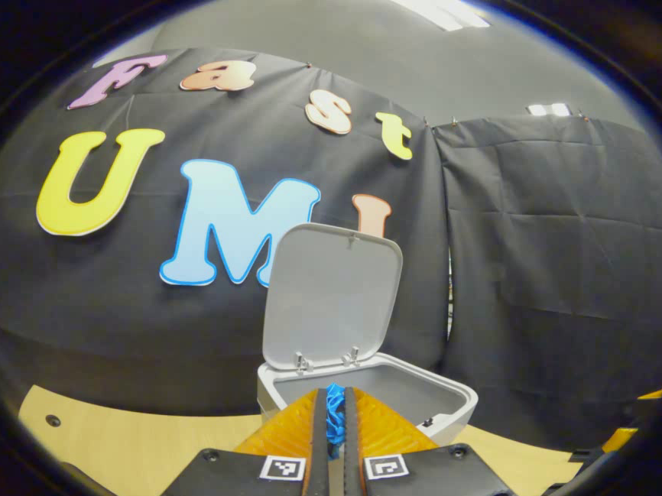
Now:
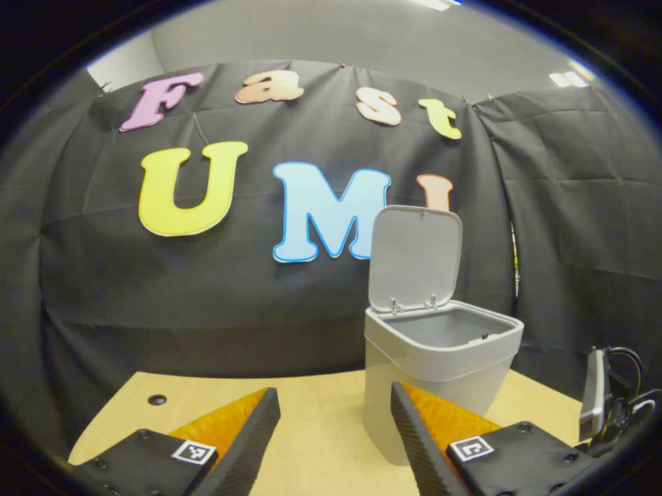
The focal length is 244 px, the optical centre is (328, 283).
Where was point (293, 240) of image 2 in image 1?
[187, 257]
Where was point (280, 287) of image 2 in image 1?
[166, 315]
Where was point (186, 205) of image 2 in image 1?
[79, 199]
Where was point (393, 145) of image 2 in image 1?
[333, 156]
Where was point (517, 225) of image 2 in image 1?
[456, 260]
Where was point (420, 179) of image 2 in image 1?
[355, 199]
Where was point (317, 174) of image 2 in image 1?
[233, 177]
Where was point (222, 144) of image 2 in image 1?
[140, 131]
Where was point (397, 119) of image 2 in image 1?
[345, 128]
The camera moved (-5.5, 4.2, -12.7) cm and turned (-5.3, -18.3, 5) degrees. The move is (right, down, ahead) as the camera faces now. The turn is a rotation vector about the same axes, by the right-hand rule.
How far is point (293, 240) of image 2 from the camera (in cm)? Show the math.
In image 1: (187, 257)
Lens distortion: too large to triangulate
Estimated depth ≈ 65.0 cm
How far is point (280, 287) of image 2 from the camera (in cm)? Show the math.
In image 1: (166, 315)
Lens distortion: too large to triangulate
Estimated depth ≈ 65.3 cm
